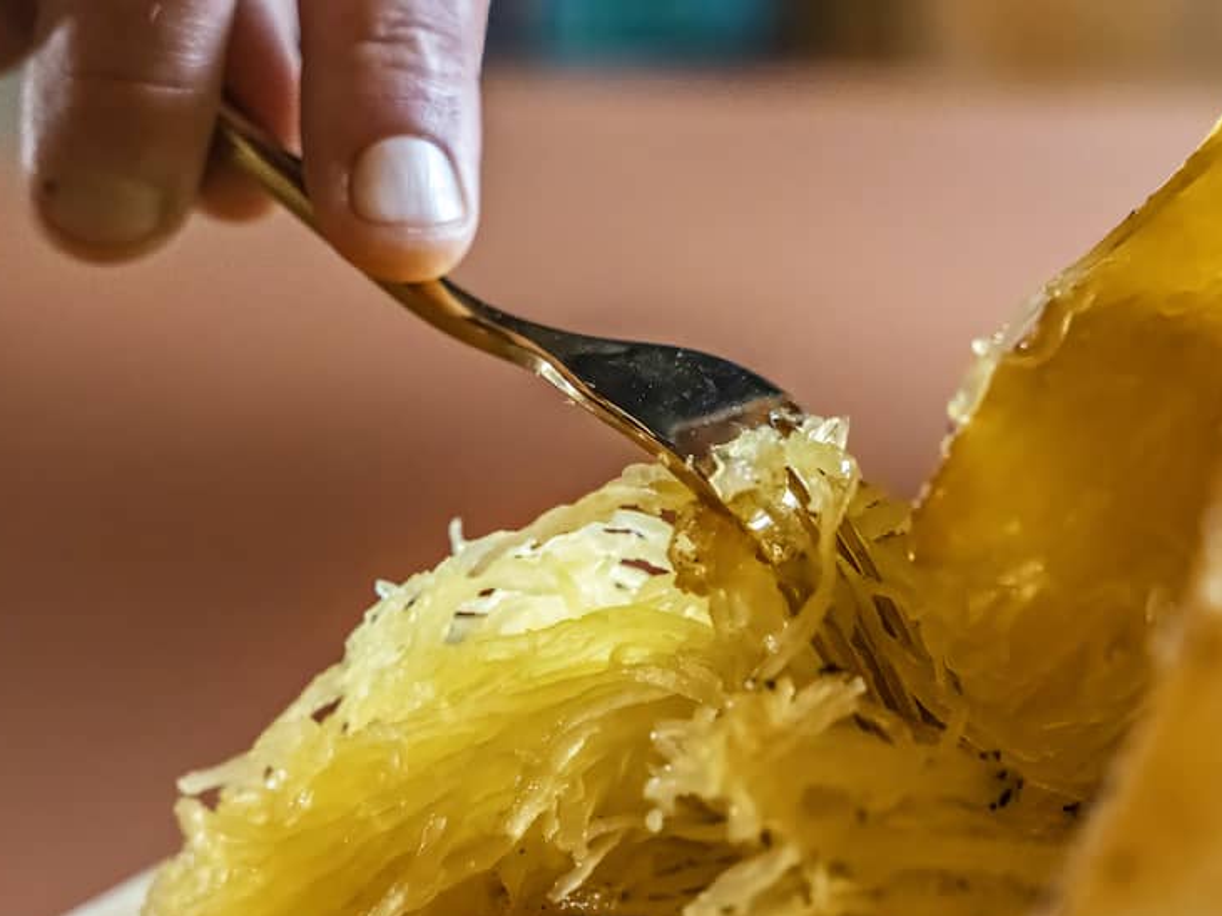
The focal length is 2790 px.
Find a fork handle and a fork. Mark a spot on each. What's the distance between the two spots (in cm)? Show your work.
Fork handle: at (298, 201), depth: about 29.2 cm
Fork: at (621, 395), depth: about 26.6 cm
Gap across the image: about 4.1 cm
Depth gap = 29.2 - 26.6 = 2.6 cm
Straight-line distance = sqrt(gap across the image^2 + depth gap^2) = sqrt(4.1^2 + 2.6^2) = 4.9 cm
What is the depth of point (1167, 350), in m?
0.25
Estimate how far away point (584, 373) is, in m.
0.27
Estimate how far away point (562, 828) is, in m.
0.26
